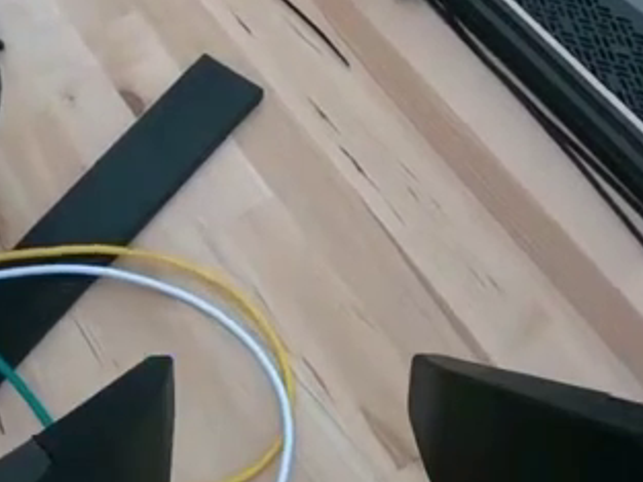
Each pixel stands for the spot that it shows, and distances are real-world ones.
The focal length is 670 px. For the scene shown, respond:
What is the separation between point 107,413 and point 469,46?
1.462 ft

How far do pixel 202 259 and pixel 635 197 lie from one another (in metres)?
0.269

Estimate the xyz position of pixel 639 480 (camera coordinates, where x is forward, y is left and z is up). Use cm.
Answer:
(6.2, -2.8, -2.1)

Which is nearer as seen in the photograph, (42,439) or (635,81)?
(42,439)

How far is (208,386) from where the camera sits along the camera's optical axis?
0.363 metres

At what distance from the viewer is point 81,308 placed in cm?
37.3

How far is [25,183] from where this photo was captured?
404 millimetres

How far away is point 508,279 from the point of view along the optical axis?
16.06 inches

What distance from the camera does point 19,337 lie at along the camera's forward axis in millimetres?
358

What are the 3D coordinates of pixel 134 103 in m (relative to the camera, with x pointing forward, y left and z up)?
(0.436, 0.126, 0.092)

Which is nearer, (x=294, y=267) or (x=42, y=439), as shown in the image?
(x=42, y=439)

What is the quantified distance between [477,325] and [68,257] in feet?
0.796

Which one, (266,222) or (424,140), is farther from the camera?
(424,140)

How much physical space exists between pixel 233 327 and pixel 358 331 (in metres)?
0.072

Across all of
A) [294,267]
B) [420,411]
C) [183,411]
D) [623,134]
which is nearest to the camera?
[420,411]

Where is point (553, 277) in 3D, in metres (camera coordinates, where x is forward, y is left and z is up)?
(0.411, -0.134, -0.022)

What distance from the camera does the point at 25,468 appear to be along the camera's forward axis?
62 millimetres

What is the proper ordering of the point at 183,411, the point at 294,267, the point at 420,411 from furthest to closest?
the point at 294,267 → the point at 183,411 → the point at 420,411

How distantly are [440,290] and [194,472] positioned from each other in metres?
0.175

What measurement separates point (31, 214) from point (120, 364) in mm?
114

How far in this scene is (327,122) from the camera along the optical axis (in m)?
0.443

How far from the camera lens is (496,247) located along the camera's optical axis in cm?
41.6

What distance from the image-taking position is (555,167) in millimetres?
444
